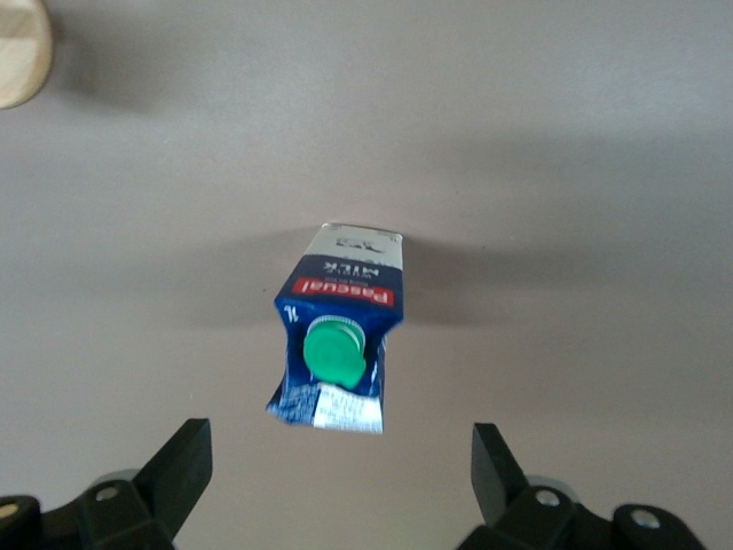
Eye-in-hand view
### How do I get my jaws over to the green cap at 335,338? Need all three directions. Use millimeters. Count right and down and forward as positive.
[-8, -26, 67]

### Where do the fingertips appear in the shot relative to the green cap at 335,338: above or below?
below

